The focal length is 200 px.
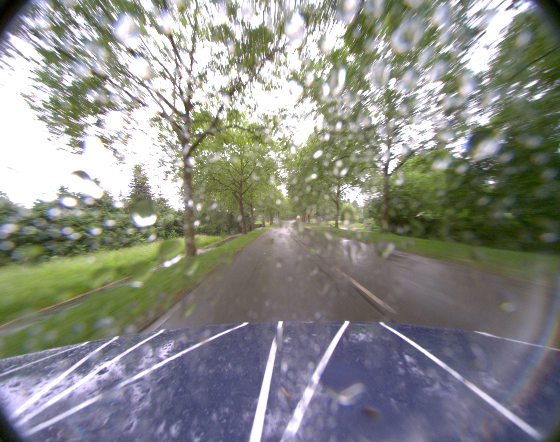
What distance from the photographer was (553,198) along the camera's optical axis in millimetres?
9955

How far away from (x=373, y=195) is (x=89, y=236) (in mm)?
31025

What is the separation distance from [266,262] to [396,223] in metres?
22.9

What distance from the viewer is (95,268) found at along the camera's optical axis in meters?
11.8

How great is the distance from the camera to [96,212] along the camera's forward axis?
23306 millimetres

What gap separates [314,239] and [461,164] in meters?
13.5

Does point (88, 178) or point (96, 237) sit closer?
point (96, 237)

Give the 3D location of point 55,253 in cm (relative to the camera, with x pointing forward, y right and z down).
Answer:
(1713, -1968, 263)

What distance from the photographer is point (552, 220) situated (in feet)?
34.4

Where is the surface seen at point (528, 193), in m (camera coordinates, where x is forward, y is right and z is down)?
(11.68, 14.71, -1.76)

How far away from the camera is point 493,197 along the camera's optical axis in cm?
1374

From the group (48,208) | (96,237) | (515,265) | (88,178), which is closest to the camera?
(515,265)

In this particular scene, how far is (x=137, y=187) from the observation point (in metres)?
37.4

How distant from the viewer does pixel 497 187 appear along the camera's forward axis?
13326 mm

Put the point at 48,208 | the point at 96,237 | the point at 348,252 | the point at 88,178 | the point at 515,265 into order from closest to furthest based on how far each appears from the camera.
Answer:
the point at 515,265, the point at 348,252, the point at 48,208, the point at 96,237, the point at 88,178

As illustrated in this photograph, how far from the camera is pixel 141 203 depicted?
3727 cm

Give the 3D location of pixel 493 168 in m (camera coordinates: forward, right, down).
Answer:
(13.57, 14.67, -3.78)

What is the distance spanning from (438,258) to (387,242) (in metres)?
3.62

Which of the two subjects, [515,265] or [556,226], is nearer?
[515,265]

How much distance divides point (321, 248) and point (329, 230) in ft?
44.0

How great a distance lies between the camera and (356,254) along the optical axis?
901 cm

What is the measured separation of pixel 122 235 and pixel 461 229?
35009 mm

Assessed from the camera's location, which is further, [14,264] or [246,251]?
[14,264]
